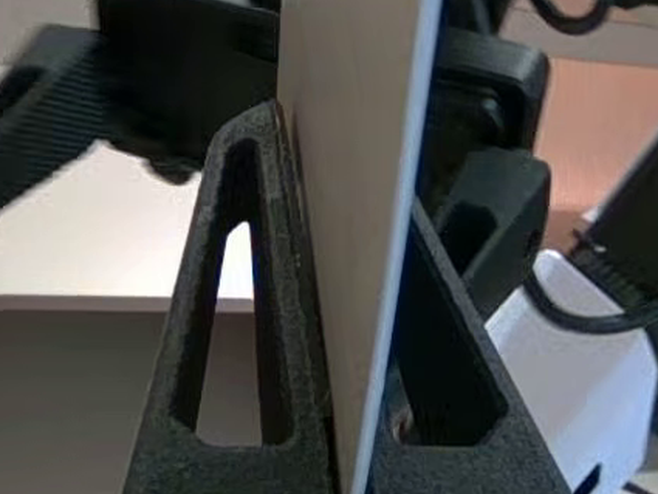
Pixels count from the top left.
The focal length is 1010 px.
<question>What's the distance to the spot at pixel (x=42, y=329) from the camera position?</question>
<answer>From the lens, the spot at pixel (x=42, y=329) is about 143 cm away.</answer>
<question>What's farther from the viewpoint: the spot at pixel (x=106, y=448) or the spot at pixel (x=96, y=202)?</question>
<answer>Ranking the spot at pixel (x=106, y=448) and the spot at pixel (x=96, y=202) by depth, the farther comes out as the spot at pixel (x=106, y=448).</answer>
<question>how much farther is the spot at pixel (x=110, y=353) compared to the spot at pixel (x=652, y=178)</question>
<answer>The depth offset of the spot at pixel (x=110, y=353) relative to the spot at pixel (x=652, y=178) is 102 cm.</answer>
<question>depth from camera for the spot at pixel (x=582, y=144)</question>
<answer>The depth of the spot at pixel (x=582, y=144) is 126 cm.</answer>
